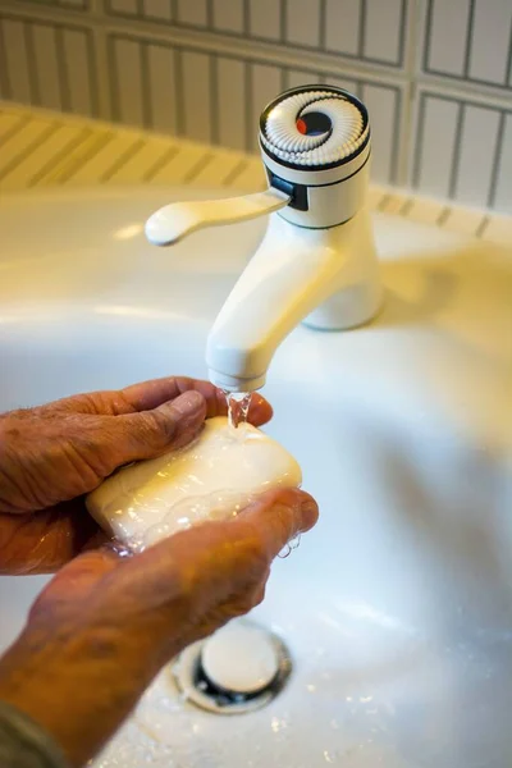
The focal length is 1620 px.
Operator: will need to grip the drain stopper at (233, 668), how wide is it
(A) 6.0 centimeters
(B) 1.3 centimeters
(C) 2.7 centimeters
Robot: (A)
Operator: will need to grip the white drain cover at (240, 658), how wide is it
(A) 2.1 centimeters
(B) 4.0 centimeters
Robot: (B)
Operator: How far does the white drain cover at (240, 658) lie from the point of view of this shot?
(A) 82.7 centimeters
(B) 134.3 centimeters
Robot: (A)
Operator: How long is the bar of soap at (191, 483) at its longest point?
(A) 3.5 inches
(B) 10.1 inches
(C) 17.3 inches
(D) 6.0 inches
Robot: (A)
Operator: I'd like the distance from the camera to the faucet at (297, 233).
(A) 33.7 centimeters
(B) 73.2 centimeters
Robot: (B)
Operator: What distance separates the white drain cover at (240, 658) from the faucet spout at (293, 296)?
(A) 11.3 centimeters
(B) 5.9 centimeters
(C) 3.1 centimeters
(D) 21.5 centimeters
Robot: (D)
